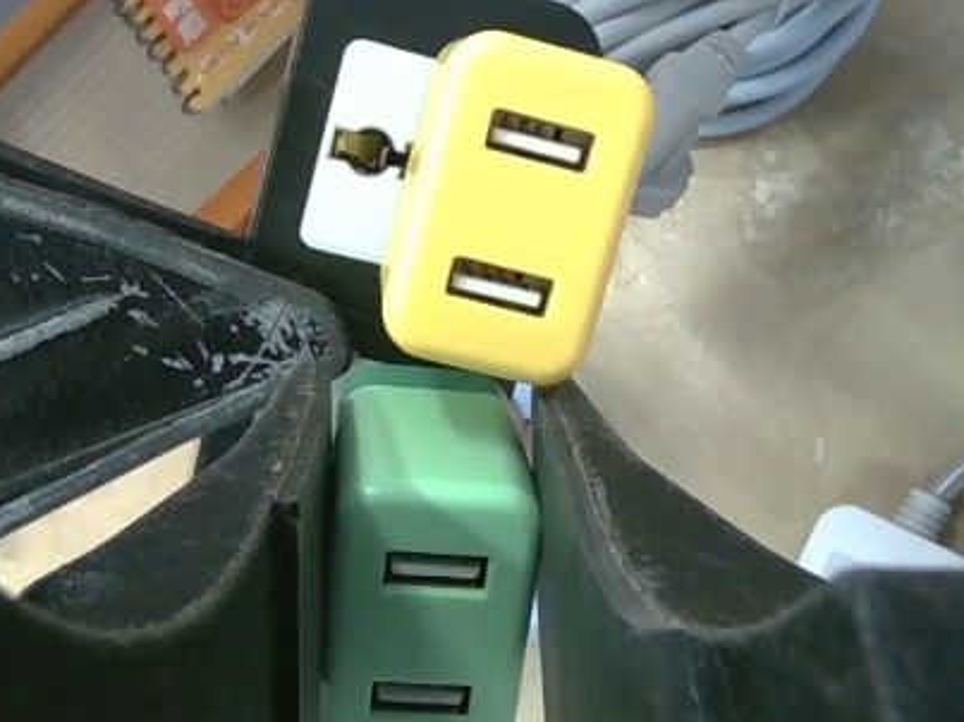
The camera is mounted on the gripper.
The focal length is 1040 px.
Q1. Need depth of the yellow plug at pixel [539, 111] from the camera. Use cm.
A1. ~12.7cm

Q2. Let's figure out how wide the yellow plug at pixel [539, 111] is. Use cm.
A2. ~2.8cm

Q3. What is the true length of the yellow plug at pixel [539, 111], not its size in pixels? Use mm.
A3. ~41mm

